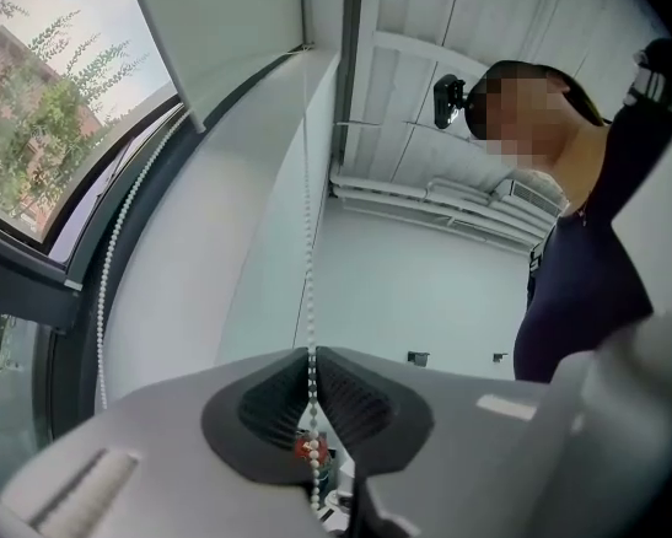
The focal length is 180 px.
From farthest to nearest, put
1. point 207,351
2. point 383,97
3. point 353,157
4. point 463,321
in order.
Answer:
point 463,321 → point 353,157 → point 383,97 → point 207,351

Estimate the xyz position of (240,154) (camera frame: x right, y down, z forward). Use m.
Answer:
(-0.181, -0.223, 0.291)

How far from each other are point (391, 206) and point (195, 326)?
2265mm

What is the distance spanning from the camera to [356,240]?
6.578 feet

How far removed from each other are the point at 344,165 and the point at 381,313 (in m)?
1.506

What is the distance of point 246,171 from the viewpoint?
27.6 centimetres

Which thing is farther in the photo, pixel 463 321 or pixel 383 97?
pixel 463 321

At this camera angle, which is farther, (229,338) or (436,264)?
(436,264)

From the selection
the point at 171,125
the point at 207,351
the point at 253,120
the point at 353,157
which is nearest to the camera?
the point at 207,351

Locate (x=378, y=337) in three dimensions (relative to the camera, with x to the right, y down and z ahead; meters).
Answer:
(0.412, 0.643, 1.707)

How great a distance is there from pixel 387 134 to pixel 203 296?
1.964 meters

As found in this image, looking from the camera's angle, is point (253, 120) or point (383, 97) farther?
point (383, 97)

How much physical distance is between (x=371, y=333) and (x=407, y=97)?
208.8 centimetres

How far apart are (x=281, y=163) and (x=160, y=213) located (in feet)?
0.796

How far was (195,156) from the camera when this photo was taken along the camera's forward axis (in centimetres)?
28.8

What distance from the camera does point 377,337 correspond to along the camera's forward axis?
1708mm

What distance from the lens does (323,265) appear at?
1.854 metres

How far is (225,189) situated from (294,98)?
0.358m

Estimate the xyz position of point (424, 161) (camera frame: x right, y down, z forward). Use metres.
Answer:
(0.961, -1.115, 1.719)

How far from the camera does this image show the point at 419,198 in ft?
5.820

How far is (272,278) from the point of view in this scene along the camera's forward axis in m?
0.363

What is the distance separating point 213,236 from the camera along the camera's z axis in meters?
0.232

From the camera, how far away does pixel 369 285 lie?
6.105ft
